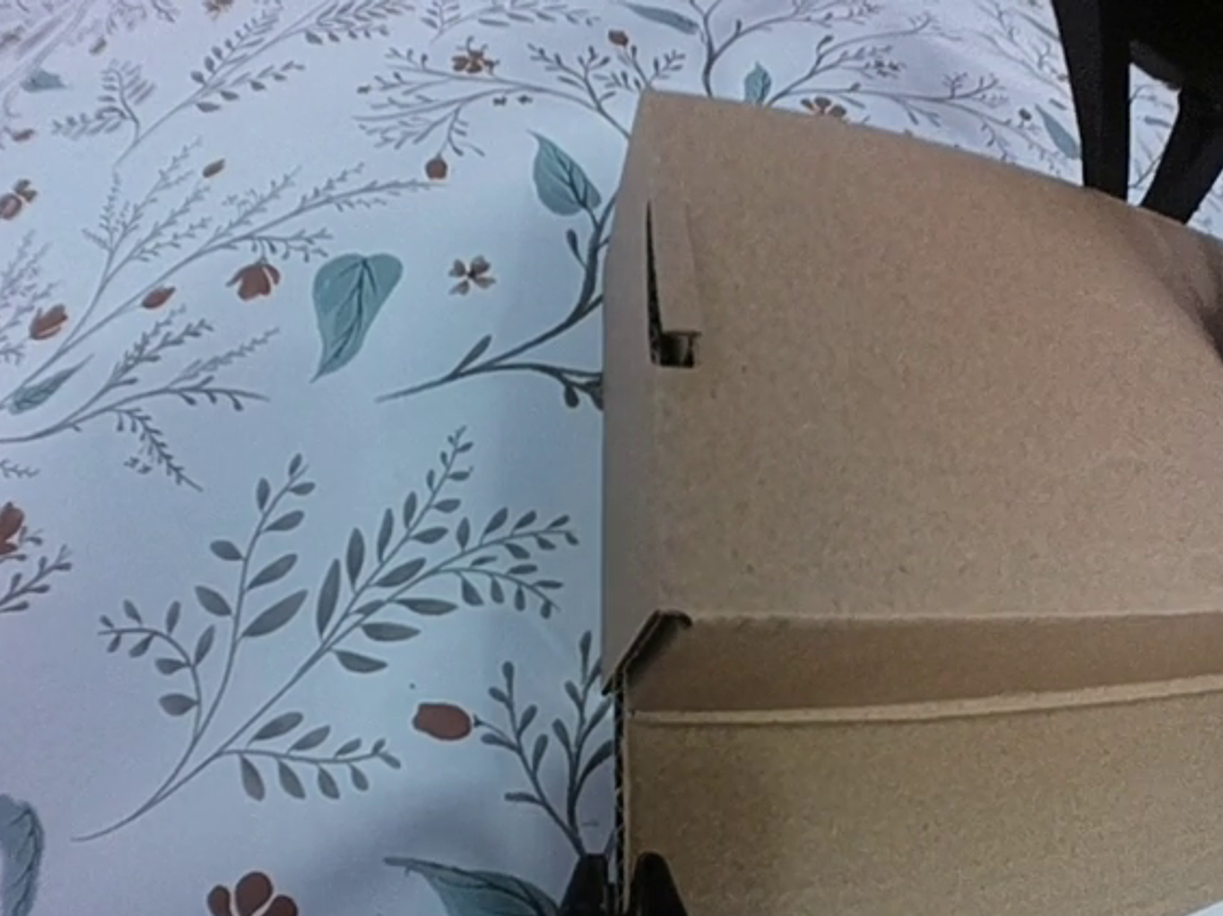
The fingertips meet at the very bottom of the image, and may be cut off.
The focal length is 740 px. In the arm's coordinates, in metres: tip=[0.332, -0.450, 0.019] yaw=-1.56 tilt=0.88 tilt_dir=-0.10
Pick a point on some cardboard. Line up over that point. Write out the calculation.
Cardboard: pixel (964, 535)
Spot straight below the gripper: (621, 889)
Gap right in the picture ≈ 0.037 m
Gap up in the picture ≈ 0.041 m
Picture right, in the arm's axes = (cos(yaw), sin(yaw)) = (cos(-1.56), sin(-1.56)) = (0.011, -1.000)
Picture up, in the arm's axes = (-sin(yaw), cos(yaw)) = (1.000, 0.011)
Move = gap right · picture right + gap up · picture up = 0.037 · (0.011, -1.000) + 0.041 · (1.000, 0.011) = (0.041, -0.037) m
Target = tip + move = (0.332, -0.450) + (0.041, -0.037) = (0.373, -0.487) m
Length of the move = √(0.041² + (-0.037)²) = 0.055 m
Lined up to begin with (within 0.02 m)? 0.055 ≥ 0.02, so no
